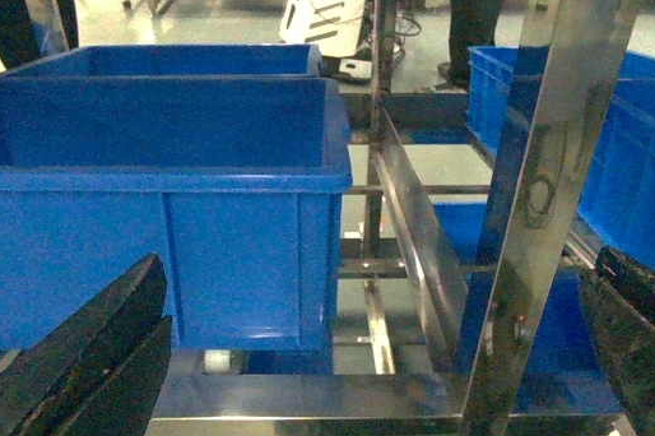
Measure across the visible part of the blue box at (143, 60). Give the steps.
Real span ≈ 47.4 cm
Edges: (37, 61), (320, 60)
Span in the image = √((320 − 37)² + (61 − 60)²) = 283 px
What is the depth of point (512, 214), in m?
0.30
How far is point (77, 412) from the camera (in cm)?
7.0
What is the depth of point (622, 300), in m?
0.09
